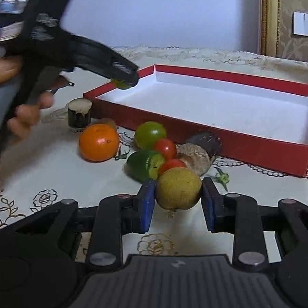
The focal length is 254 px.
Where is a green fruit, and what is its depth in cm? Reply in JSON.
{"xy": [143, 164], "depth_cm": 22.3}
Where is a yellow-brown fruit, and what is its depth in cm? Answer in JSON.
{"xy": [179, 188], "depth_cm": 12.8}
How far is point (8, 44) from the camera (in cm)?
14.8
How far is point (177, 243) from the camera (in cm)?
16.8
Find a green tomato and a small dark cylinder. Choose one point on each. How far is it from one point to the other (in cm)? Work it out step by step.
Green tomato: pixel (151, 134), depth ≈ 26.7 cm
Small dark cylinder: pixel (79, 115), depth ≈ 32.7 cm
Offset across the image ≈ 10.7 cm
Depth offset = 32.7 - 26.7 = 6.0 cm
Straight-line distance = √(offset across the image² + depth offset²) = √(10.7² + 6.0²) = 12.3 cm
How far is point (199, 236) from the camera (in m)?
0.174
